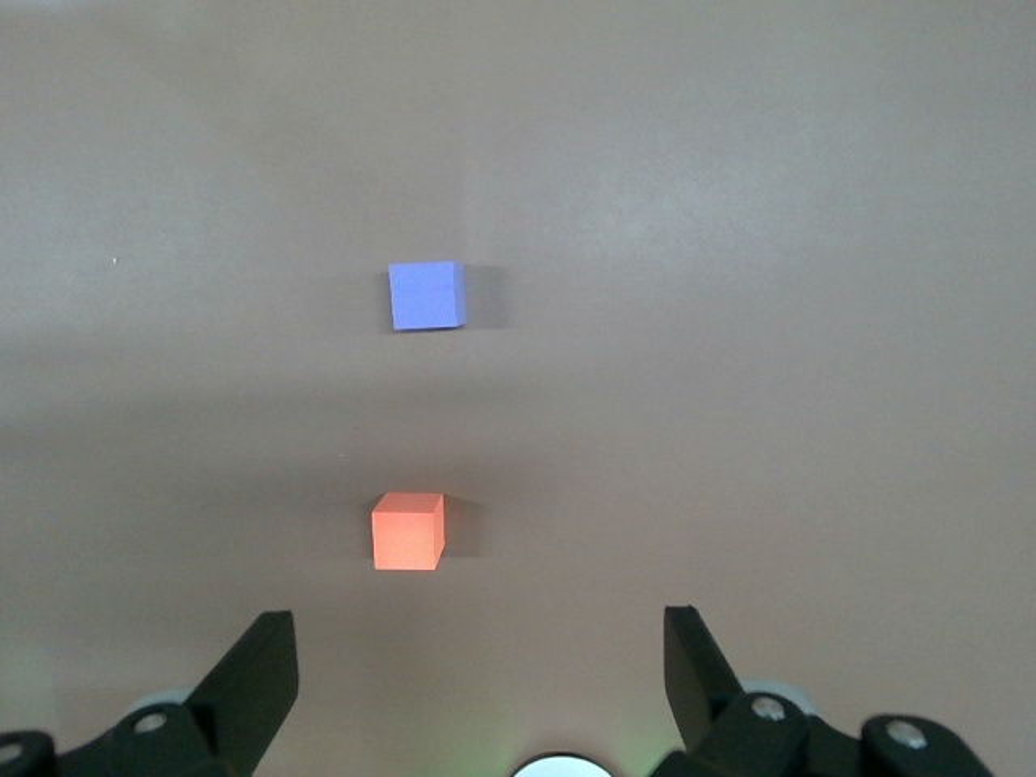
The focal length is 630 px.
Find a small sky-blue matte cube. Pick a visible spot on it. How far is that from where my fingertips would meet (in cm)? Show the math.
Where the fingertips would meet: at (480, 619), depth ≈ 16.4 cm
Small sky-blue matte cube: at (426, 287), depth ≈ 57.4 cm
Ahead = object depth - fingertip depth = 57.4 - 16.4 = 41.0 cm
Right of the fingertips ≈ -7.7 cm
Down from the fingertips ≈ -15.5 cm
Distance = √(ahead² + right² + down²) = √(41.0² + (-7.7)² + (-15.5)²) = 44.5 cm
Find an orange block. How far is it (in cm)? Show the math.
Pixel: (408, 525)
Opposite edges: (408, 494), (408, 568)
Size in the image = 568 - 494 = 74 px
Physical size ≈ 7.5 cm
Distance = focal length · physical size / size in the image = 630 · 7.5 / 74 = 63.9 cm
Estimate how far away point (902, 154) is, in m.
0.584
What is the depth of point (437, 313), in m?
0.578
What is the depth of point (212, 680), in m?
0.116
